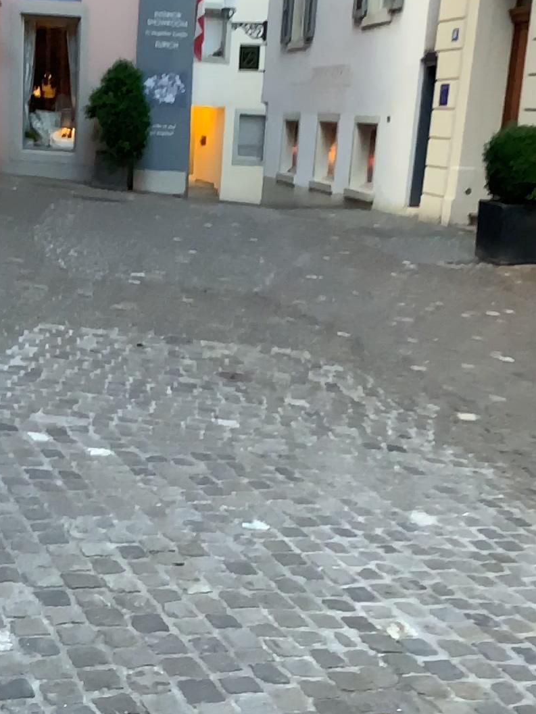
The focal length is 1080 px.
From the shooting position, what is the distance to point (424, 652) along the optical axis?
9.27 feet

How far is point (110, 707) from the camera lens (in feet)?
7.42

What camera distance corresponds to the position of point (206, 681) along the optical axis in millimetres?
2454

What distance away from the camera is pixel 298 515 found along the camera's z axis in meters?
3.67

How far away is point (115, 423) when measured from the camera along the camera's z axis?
4.34 m

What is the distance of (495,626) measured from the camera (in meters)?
3.07

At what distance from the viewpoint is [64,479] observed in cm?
360

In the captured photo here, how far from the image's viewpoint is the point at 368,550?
137 inches
